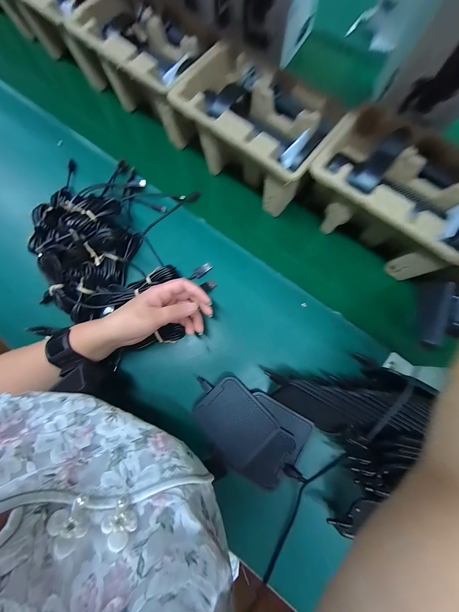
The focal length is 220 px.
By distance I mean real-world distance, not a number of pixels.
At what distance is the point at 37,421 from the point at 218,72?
1.695ft

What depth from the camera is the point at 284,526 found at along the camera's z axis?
284mm

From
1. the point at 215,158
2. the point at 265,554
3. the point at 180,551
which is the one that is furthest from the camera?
the point at 215,158

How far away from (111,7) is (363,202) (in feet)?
1.71

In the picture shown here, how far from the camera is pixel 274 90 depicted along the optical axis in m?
0.32

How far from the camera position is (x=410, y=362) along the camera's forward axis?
318mm

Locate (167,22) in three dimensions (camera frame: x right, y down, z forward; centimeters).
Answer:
(-10.0, -45.7, 35.3)

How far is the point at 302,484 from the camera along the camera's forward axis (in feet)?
0.93

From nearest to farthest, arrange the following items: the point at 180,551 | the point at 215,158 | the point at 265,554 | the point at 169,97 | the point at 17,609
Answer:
the point at 17,609 < the point at 180,551 < the point at 265,554 < the point at 169,97 < the point at 215,158

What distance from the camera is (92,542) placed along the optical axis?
0.14 m

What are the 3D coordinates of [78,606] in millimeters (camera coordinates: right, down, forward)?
(-79, 157, 115)

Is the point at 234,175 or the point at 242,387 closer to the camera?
the point at 242,387

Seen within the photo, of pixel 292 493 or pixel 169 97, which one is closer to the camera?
pixel 292 493

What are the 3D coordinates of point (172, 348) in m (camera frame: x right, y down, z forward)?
(-0.088, 0.066, 0.339)

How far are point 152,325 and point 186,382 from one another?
0.368 feet

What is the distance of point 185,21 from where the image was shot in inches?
14.45

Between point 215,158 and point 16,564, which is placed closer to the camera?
point 16,564

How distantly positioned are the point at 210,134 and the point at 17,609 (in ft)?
1.45

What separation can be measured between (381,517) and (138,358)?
0.31 metres

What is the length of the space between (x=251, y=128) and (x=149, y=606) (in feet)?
1.43

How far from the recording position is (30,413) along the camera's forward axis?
0.20 m

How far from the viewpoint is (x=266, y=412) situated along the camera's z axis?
0.30m

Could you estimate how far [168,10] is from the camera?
35.4cm
